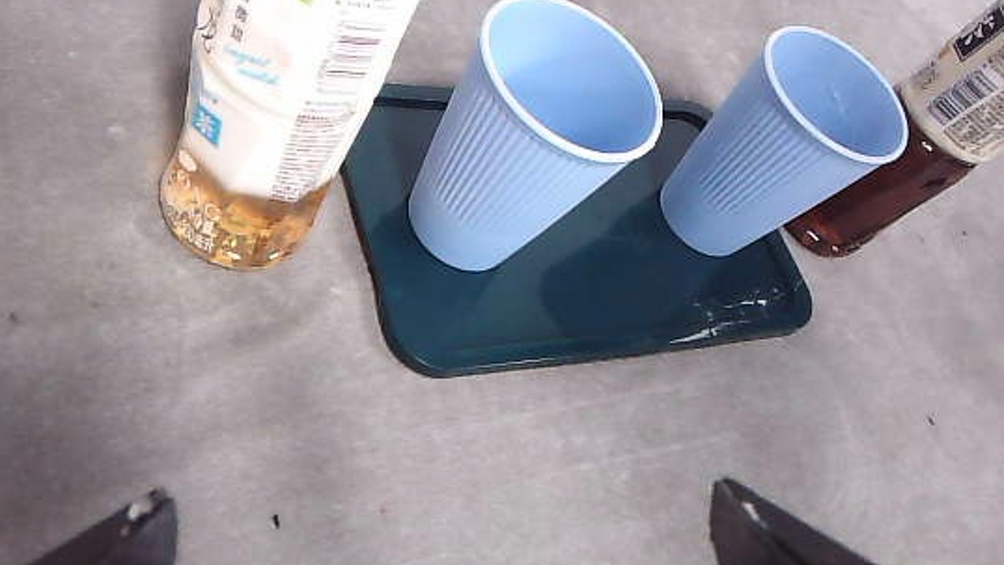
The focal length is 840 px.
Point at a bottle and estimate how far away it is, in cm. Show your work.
Pixel: (963, 101)
Edge pixels: (900, 99), (965, 173)
Size in pixels = sqrt((965 - 900)**2 + (173 - 99)**2) = 98 px
True size ~ 5.2 cm
Depth = focal length * true size / size in pixels = 840 * 5.2 / 98 = 44.6 cm
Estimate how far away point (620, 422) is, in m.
0.404
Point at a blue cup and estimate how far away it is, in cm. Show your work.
Pixel: (749, 174)
Edge pixels: (737, 84), (810, 206)
Size in pixels = sqrt((810 - 737)**2 + (206 - 84)**2) = 142 px
True size ~ 7.1 cm
Depth = focal length * true size / size in pixels = 840 * 7.1 / 142 = 42.0 cm
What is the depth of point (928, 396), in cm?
50.7
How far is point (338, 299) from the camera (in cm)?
37.2
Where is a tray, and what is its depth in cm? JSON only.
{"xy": [607, 286], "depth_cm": 43.6}
